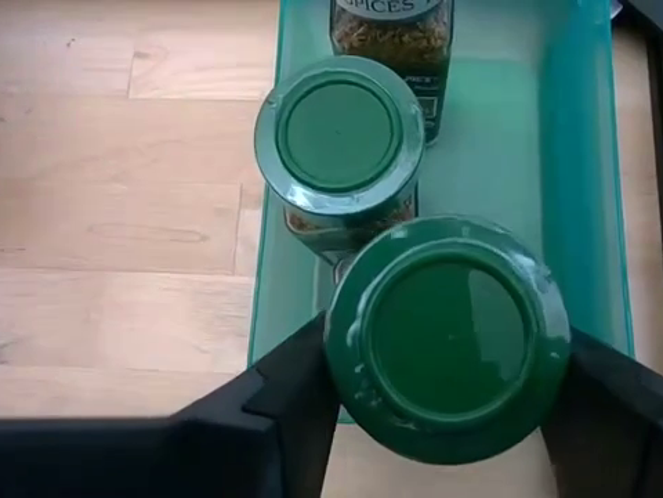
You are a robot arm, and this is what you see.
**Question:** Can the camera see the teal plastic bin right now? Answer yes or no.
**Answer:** yes

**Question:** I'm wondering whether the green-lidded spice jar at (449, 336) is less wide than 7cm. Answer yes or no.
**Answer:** yes

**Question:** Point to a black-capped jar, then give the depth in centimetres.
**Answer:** The camera can't see the black-capped jar from here.

